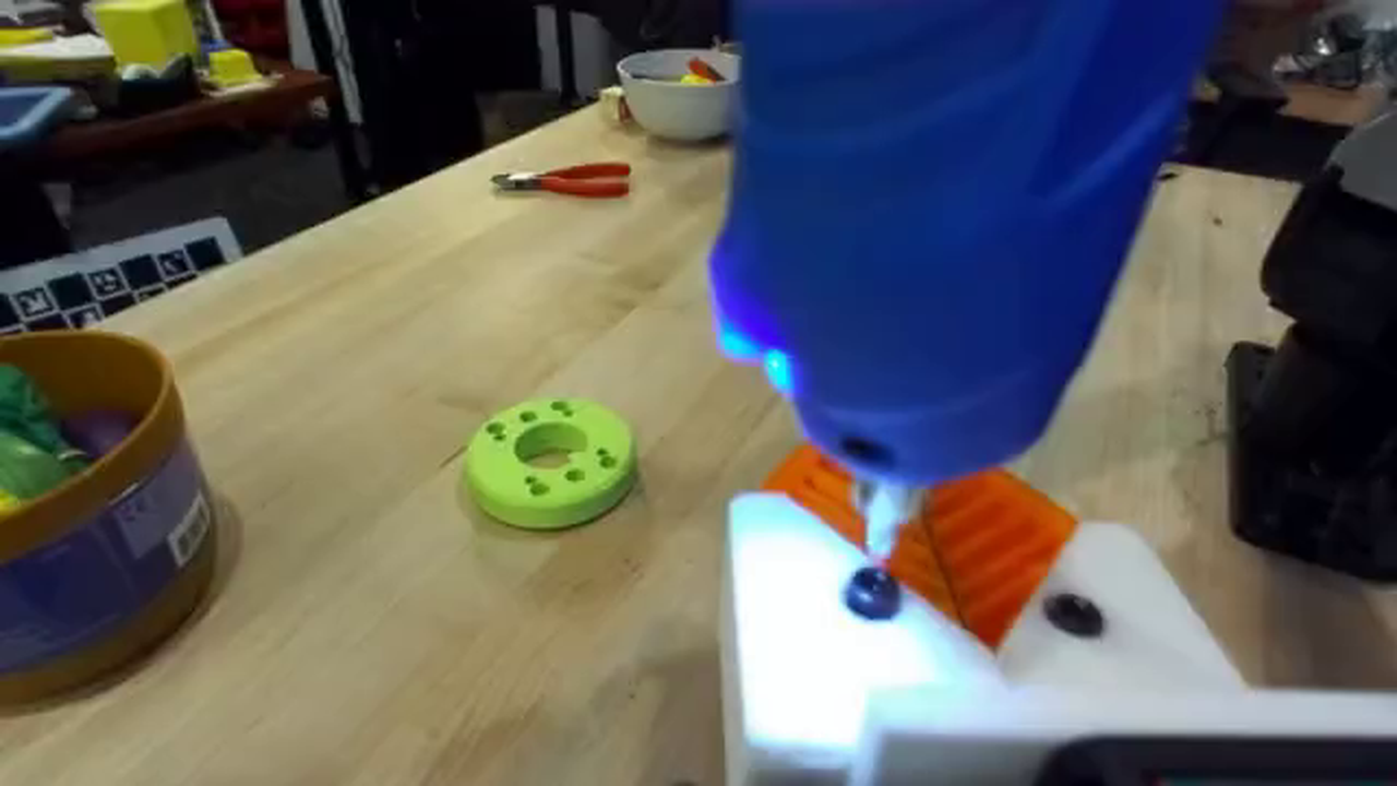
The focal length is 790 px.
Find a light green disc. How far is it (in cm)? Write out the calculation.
Location: (551, 461)
Edges: (463, 463), (636, 463)
Size in pixels = 636 − 463 = 173 px
True size ≈ 8.9 cm
Distance from the camera = focal length × true size ÷ size in pixels = 790 × 8.9 ÷ 173 = 40.6 cm
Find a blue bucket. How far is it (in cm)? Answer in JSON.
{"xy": [88, 546], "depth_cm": 29.1}
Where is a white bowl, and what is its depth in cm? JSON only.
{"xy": [673, 92], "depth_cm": 80.9}
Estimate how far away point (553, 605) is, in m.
0.360
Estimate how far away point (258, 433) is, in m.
0.460
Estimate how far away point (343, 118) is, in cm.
271.5
